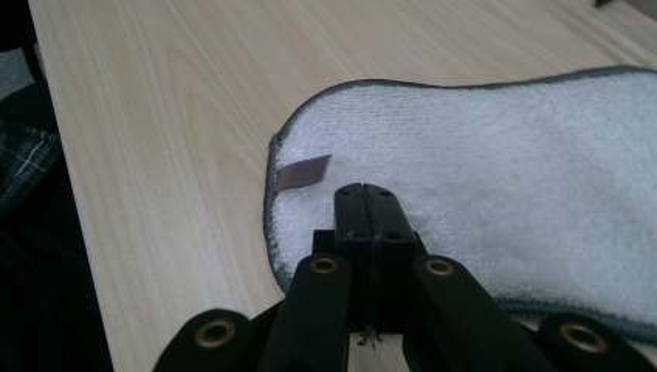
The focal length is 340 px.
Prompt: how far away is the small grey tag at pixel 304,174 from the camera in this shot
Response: roughly 5.6 inches

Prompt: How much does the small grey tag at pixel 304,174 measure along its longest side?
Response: roughly 0.8 inches

